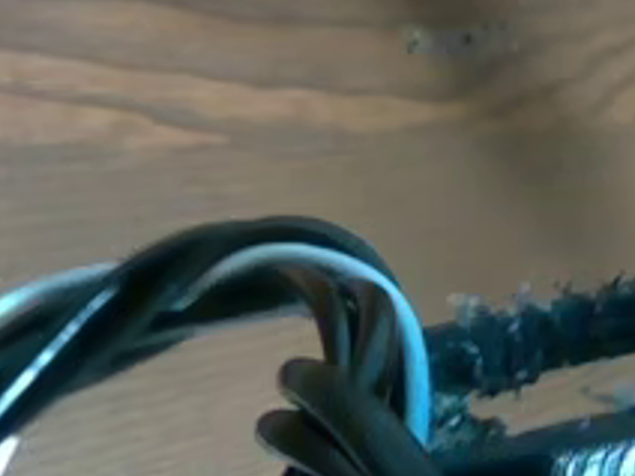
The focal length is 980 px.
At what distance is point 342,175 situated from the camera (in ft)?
1.401

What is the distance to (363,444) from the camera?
89 mm

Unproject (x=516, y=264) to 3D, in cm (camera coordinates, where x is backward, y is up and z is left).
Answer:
(-49.5, -1.4, -10.3)

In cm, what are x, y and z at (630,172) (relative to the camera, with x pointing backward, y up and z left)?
(-56.1, 4.0, -18.7)

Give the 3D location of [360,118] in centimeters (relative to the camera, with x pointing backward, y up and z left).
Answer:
(-43.4, 5.3, -2.1)

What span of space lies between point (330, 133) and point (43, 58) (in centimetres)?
12.2

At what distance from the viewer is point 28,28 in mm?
348

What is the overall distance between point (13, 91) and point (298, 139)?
113mm

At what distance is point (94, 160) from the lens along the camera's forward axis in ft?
1.184

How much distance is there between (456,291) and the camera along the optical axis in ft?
1.538

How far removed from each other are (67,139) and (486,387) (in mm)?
245

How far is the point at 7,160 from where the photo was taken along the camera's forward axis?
1.127 feet

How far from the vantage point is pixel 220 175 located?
1.283ft

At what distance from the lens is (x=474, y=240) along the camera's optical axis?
1.563ft

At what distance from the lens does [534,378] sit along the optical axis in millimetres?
141
